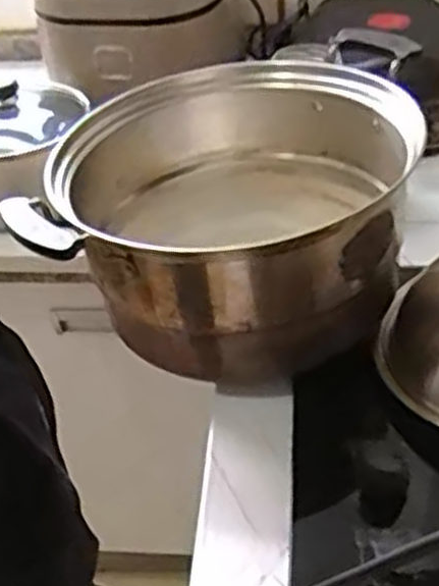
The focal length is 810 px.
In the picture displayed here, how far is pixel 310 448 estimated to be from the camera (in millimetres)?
702

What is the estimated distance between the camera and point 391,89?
0.795 metres

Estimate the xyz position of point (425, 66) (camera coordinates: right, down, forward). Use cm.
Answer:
(27.7, -30.0, 113.8)

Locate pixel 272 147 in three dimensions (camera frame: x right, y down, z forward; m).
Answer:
(0.059, -0.159, 0.930)

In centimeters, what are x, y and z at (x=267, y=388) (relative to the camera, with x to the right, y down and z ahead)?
(4.5, 9.1, 75.6)

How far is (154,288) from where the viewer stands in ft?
2.306

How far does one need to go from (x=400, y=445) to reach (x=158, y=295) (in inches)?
9.87

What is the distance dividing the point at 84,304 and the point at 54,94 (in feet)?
0.888

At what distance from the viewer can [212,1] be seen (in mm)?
1074

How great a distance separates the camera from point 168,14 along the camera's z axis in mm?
1083

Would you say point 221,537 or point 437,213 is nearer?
point 221,537

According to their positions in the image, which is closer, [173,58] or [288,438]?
[288,438]

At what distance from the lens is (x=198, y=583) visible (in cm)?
60.1

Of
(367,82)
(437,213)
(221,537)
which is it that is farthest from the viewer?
(437,213)

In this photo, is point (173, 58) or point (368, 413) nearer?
point (368, 413)

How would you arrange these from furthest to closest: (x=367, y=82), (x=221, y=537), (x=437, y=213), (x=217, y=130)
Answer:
(x=437, y=213), (x=217, y=130), (x=367, y=82), (x=221, y=537)

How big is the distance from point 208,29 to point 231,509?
74.6 cm

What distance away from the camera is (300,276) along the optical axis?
68.2cm

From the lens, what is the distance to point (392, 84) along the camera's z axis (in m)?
0.798

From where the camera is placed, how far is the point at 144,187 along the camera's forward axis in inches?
37.06

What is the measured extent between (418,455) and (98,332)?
538mm

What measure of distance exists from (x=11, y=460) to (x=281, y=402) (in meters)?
0.365

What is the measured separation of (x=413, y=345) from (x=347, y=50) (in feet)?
1.071
